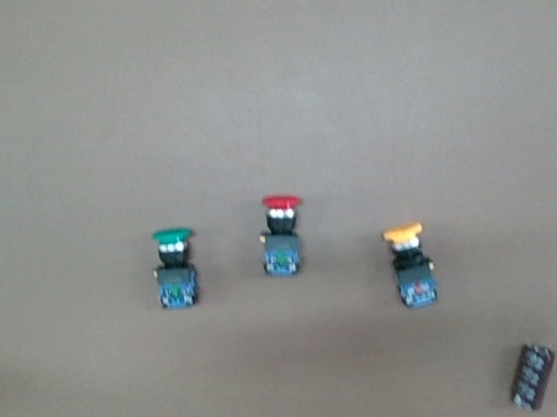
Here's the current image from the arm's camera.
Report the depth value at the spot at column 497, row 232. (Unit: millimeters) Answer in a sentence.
The spot at column 497, row 232 sits 574 millimeters from the camera.
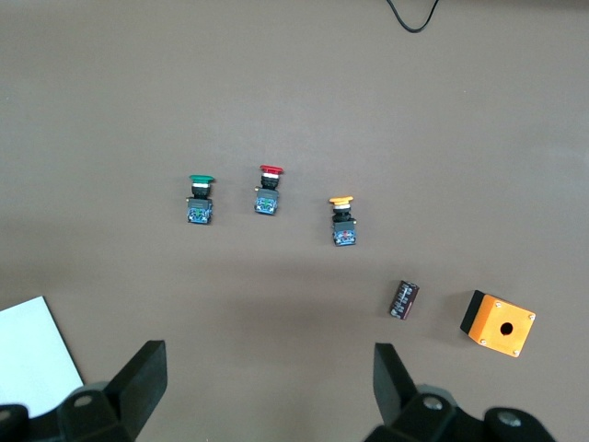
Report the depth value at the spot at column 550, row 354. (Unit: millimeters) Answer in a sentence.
The spot at column 550, row 354 sits 635 millimeters from the camera.
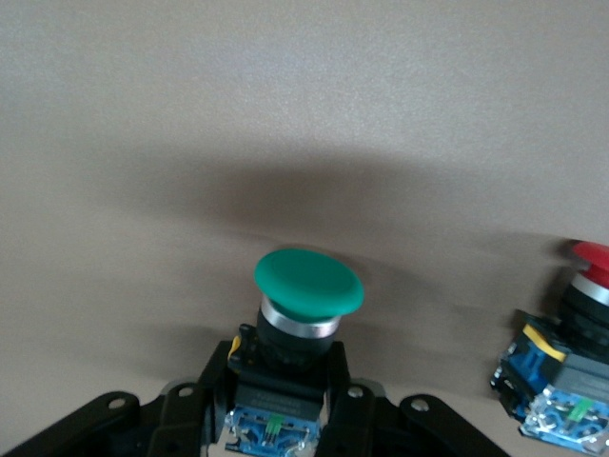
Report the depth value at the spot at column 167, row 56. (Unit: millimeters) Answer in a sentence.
The spot at column 167, row 56 sits 145 millimeters from the camera.
